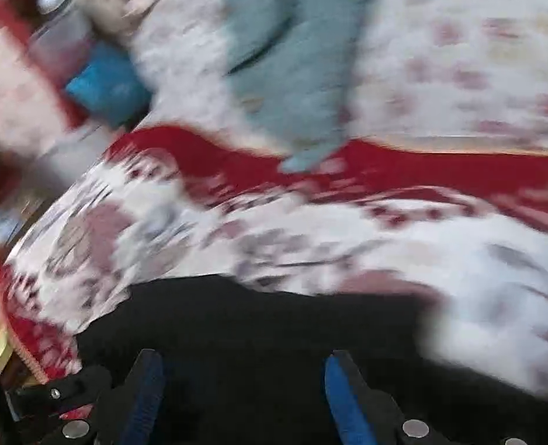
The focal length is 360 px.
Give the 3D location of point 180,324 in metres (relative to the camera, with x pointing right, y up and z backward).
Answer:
(-0.074, -0.081, -0.272)

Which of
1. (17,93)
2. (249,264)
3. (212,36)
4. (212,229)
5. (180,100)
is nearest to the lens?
(249,264)

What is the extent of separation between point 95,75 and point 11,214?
782 mm

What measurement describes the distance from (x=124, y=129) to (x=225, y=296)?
111.6cm

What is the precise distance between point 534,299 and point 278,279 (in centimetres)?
20.7

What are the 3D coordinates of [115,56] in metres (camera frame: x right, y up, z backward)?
(-0.493, 0.556, -1.006)

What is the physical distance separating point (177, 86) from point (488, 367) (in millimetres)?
797

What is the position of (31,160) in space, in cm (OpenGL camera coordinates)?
(-111.0, 32.6, -138.9)

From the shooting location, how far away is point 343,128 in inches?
18.54

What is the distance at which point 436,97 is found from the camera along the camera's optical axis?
1.199 ft

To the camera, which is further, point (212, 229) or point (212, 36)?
point (212, 36)

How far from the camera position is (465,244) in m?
0.243

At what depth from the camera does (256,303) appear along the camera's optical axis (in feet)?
0.841

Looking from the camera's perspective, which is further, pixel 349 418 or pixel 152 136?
pixel 152 136

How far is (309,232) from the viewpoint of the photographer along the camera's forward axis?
349 mm

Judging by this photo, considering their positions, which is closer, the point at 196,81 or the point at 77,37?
the point at 196,81

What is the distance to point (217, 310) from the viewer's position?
26.7cm

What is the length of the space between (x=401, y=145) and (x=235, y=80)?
305mm

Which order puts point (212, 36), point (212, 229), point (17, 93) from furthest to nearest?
point (17, 93) > point (212, 36) > point (212, 229)

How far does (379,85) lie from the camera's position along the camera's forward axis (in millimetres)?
413

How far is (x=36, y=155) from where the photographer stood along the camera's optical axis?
138.7 centimetres

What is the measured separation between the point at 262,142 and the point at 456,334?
1.580ft

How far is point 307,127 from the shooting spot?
49.5cm
